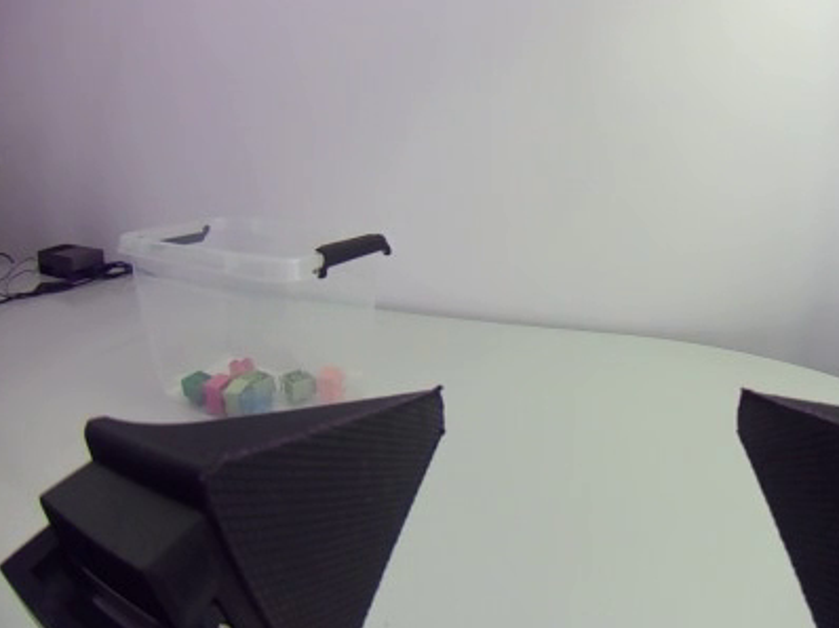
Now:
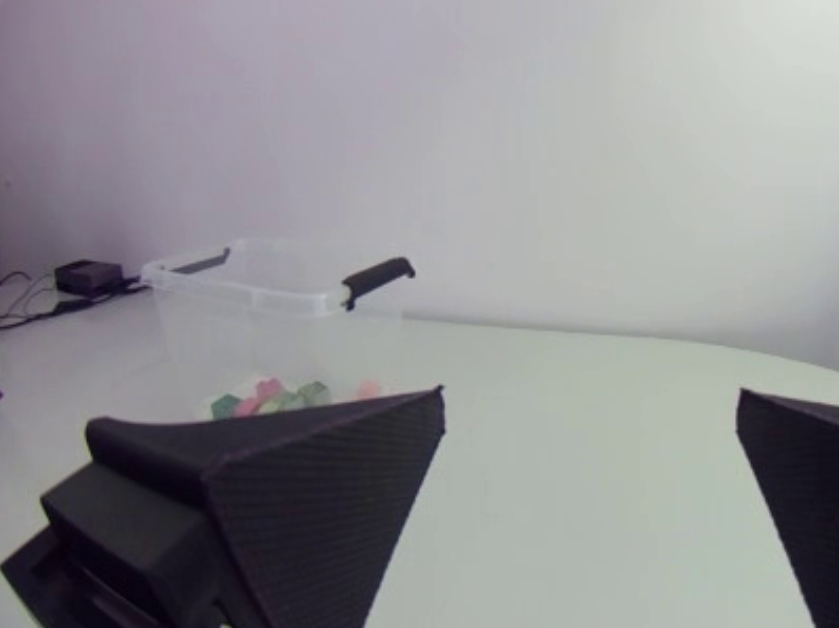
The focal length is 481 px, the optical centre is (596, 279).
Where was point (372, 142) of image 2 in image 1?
[356, 132]
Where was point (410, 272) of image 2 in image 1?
[385, 250]
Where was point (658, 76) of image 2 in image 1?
[643, 75]
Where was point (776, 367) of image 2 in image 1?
[762, 368]
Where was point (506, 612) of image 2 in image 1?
[474, 598]
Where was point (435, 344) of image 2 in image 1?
[411, 336]
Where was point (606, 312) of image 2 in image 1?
[584, 310]
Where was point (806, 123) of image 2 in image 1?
[789, 124]
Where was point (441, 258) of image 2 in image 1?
[420, 251]
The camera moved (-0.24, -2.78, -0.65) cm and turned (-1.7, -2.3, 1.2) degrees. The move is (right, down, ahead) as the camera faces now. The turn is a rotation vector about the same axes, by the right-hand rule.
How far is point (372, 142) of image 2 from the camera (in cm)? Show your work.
In image 1: (356, 132)
Lens distortion: too large to triangulate
Estimated depth ≈ 72.1 cm
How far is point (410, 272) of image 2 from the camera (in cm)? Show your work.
In image 1: (385, 250)
Lens distortion: too large to triangulate
Estimated depth ≈ 43.3 cm
